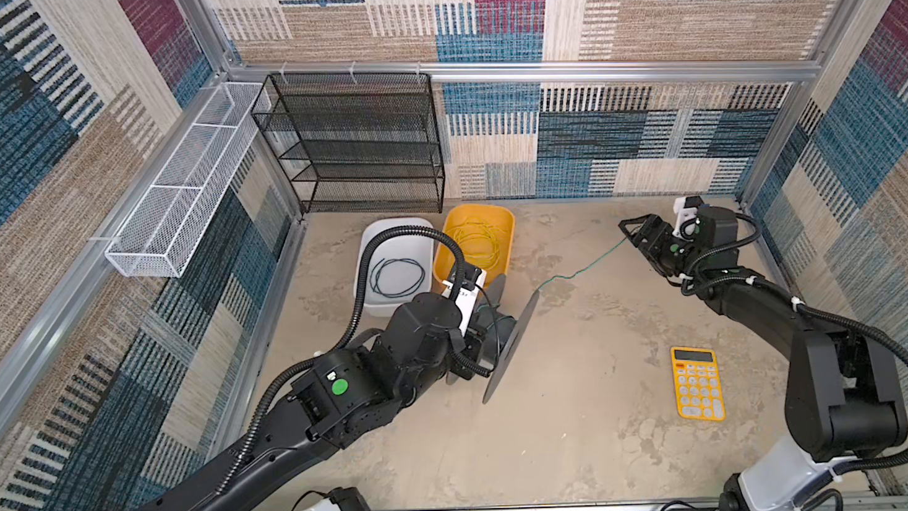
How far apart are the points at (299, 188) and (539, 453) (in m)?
0.882
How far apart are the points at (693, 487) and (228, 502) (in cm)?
71.1
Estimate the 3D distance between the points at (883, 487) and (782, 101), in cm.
80.0
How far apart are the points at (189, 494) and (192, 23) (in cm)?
83.3
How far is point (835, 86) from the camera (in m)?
0.945
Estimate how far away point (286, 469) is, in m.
0.428
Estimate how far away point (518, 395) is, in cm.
90.5
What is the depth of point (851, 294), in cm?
90.9
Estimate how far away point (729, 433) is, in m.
0.854
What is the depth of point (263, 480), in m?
0.418
